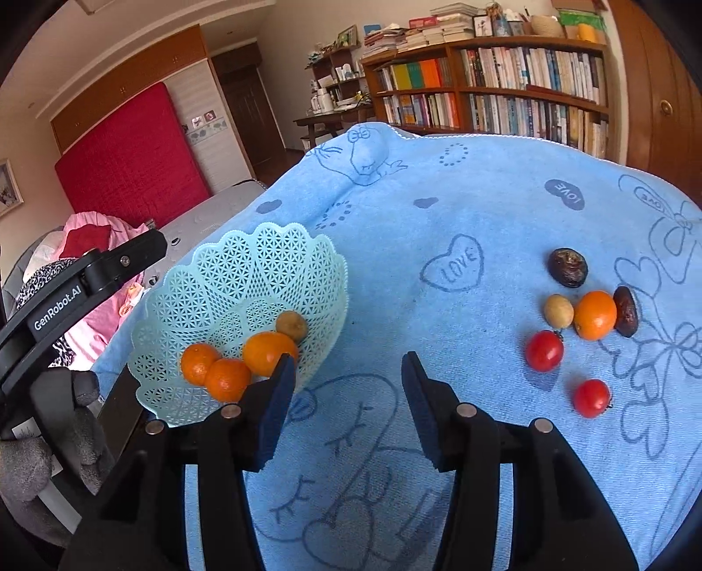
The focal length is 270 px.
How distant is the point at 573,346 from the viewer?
0.151 metres

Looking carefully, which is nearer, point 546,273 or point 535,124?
point 546,273

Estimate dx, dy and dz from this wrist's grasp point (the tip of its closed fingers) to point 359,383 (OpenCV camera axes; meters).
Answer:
(0.007, 0.032, 0.060)

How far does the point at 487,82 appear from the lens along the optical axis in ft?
2.973

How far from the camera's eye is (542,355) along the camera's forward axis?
14.3 centimetres

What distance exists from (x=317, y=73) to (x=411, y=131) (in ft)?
5.002

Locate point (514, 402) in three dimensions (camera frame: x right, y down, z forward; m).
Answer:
(0.111, 0.075, 0.144)

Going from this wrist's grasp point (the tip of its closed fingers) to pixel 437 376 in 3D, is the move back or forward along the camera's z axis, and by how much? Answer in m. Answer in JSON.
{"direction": "forward", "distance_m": 0.048}

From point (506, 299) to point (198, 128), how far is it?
384.2 cm

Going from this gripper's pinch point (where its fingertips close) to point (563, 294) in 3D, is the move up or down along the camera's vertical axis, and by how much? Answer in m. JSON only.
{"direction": "up", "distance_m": 0.032}

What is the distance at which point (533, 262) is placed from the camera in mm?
217

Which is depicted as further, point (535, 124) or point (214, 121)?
point (214, 121)

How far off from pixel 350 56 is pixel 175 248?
2.213m

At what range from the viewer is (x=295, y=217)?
13.17 inches

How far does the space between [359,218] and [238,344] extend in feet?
0.685

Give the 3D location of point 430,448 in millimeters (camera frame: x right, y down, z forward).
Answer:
(25, 49, 71)

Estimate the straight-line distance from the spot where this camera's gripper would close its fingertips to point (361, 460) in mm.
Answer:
75

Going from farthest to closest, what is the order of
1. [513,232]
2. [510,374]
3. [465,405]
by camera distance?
[513,232] → [510,374] → [465,405]

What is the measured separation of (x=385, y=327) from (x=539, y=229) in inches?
8.19

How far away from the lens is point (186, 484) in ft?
0.472

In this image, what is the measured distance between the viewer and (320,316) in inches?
9.10

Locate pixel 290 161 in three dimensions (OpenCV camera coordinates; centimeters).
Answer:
(-92.1, -203.0, 390.5)

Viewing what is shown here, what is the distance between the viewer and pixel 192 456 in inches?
2.39

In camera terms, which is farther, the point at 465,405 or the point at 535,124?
the point at 535,124

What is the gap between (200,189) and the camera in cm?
277.6

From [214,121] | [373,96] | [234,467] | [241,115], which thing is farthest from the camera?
[241,115]

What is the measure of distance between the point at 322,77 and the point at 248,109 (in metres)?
3.076
